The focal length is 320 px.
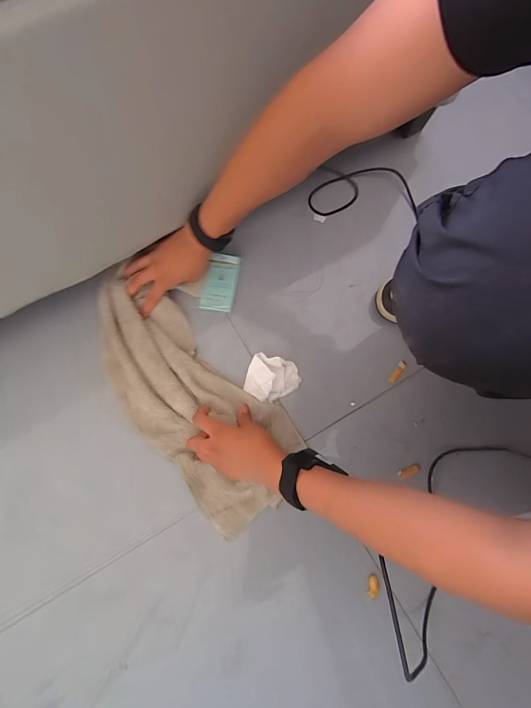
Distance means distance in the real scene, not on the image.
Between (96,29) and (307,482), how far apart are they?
18.53 inches

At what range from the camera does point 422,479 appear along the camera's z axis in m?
0.513

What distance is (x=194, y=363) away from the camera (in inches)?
21.36

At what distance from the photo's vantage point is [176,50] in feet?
1.016

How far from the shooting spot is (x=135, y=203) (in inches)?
18.17

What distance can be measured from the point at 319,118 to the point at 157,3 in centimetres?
16.6

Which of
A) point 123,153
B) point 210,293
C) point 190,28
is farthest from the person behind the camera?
point 210,293

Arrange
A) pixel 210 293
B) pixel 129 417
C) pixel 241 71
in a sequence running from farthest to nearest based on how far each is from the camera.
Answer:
pixel 210 293 → pixel 129 417 → pixel 241 71

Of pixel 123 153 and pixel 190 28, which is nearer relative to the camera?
pixel 190 28

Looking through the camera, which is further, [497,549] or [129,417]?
[129,417]

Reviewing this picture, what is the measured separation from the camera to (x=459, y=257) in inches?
6.51

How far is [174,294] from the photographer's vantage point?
1.895 feet

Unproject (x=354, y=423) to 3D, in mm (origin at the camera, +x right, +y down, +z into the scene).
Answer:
(147, 116, 534)

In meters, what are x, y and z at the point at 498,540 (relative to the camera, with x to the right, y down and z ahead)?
(0.177, 0.142, 0.245)

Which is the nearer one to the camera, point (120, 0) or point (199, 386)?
point (120, 0)

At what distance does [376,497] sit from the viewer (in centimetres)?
31.8

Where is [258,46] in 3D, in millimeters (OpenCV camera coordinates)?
(-7, -308, 323)

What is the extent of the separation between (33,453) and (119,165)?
49.2 cm

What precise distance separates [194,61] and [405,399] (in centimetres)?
52.8

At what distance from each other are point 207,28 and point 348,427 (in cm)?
52.2

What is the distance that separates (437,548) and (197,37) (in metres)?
0.503

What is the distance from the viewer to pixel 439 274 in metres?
0.173

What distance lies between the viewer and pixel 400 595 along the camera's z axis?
491 mm
